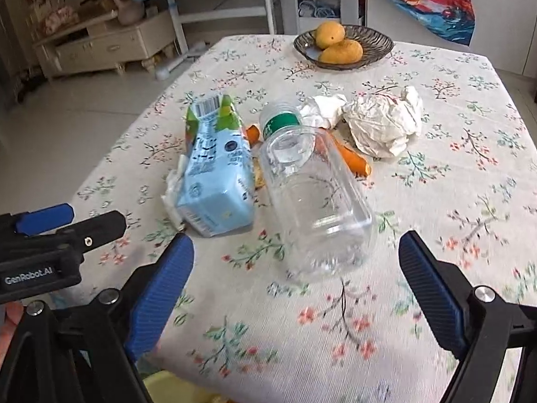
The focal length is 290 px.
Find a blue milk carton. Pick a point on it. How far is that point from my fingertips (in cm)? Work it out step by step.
Where the fingertips would meet: pixel (298, 240), depth ≈ 12.9 cm
Blue milk carton: pixel (216, 202), depth ≈ 18.2 cm
Forward = object depth - fingertip depth = 18.2 - 12.9 = 5.3 cm
Right of the fingertips ≈ -5.3 cm
Down from the fingertips ≈ -0.9 cm
Total distance = √(forward² + right² + down²) = √(5.3² + (-5.3)² + (-0.9)²) = 7.5 cm
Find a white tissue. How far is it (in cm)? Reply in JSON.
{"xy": [383, 122], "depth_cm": 25.0}
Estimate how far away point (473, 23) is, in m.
0.905
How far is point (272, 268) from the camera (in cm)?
19.0
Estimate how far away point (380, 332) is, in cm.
14.9
